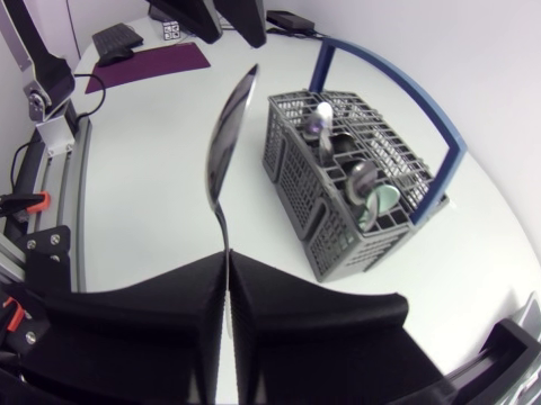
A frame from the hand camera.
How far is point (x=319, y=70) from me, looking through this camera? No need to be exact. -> About 30 cm
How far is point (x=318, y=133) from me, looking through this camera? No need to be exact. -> About 26 cm
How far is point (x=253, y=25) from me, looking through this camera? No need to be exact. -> About 15 cm
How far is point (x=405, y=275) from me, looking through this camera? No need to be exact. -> About 32 cm
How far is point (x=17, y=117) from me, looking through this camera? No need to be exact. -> About 116 cm
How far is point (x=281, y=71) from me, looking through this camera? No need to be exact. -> About 63 cm
